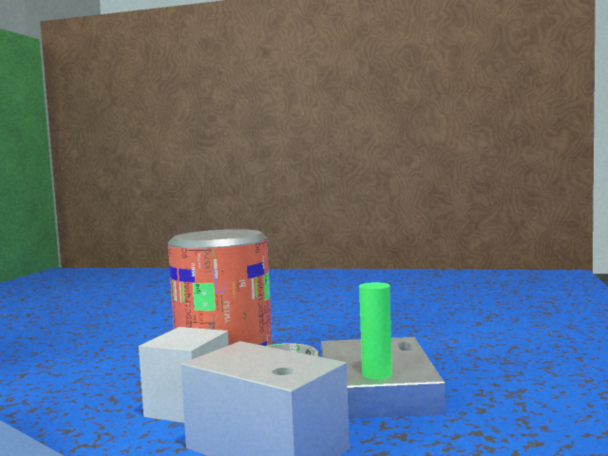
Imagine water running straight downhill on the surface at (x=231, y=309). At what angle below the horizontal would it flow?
90°
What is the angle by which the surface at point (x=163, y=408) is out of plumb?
0°
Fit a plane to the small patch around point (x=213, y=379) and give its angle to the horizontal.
90°
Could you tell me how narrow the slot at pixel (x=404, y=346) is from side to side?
1.0cm
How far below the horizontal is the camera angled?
6°
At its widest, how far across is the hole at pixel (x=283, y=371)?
1.2cm
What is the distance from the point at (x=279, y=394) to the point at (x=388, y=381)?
10.7cm
